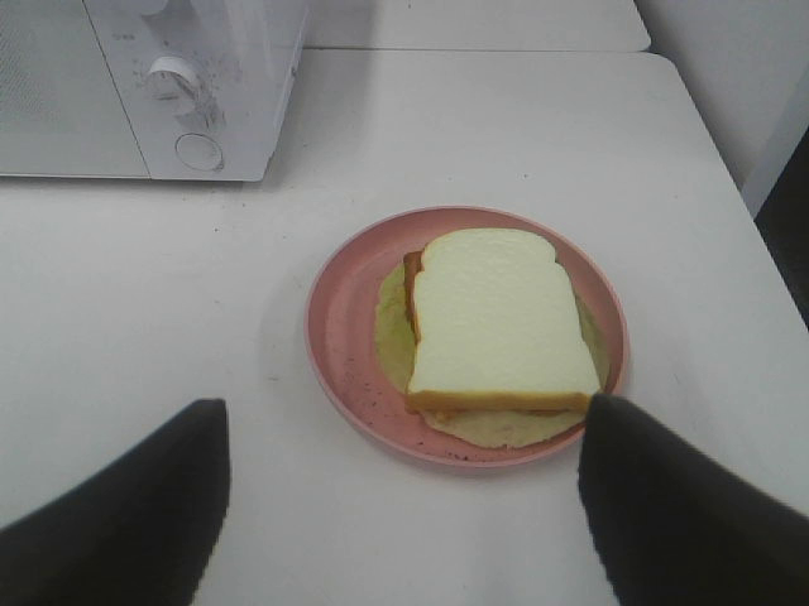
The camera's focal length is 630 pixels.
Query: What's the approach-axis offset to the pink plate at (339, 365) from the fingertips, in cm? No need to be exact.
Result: around 27 centimeters
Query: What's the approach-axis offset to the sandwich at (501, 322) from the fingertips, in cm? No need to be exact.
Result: around 25 centimeters
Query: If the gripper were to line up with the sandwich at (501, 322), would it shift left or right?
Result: right
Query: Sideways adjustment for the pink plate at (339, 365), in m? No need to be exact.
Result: 0.04 meters to the left
